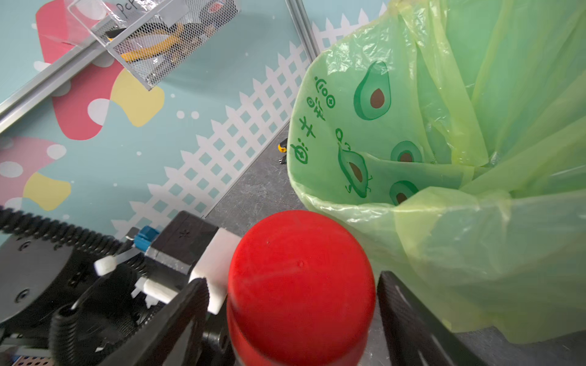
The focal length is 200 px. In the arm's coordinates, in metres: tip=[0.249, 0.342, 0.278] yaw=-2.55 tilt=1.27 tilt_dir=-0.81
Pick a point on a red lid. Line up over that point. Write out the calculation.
Red lid: pixel (302, 292)
Where the gripper would land: (289, 294)
Offset right in the picture ~ 0.012 m
Offset up in the picture ~ -0.004 m
Picture right, in the arm's axes = (cos(yaw), sin(yaw)) = (cos(-2.55), sin(-2.55)) = (-0.830, -0.558)
Picture up, in the arm's axes = (-sin(yaw), cos(yaw)) = (0.558, -0.830)
Move = offset right * picture right + offset up * picture up = 0.012 * (-0.830, -0.558) + (-0.004) * (0.558, -0.830) = (-0.012, -0.003) m
New position = tip + move = (0.249, 0.342) + (-0.012, -0.003) = (0.237, 0.339) m
Length of the move = sqrt((-0.012)**2 + (-0.003)**2) = 0.012 m
Lined up before the move (within 0.02 m)? 0.012 < 0.02, so yes
